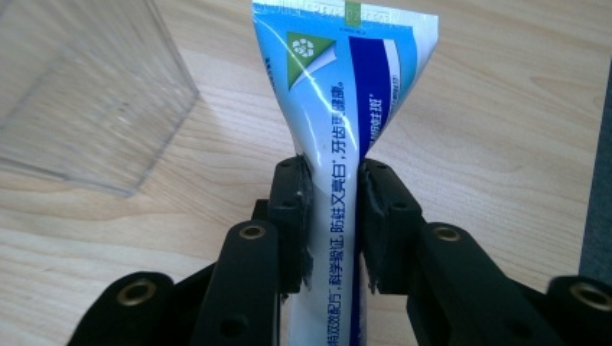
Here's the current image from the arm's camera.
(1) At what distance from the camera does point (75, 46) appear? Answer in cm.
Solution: 10
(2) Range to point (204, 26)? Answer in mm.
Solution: 209
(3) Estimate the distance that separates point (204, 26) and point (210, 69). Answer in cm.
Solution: 3
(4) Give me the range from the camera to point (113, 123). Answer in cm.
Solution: 14
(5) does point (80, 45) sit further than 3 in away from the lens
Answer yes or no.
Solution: yes
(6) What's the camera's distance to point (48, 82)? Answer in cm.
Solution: 10
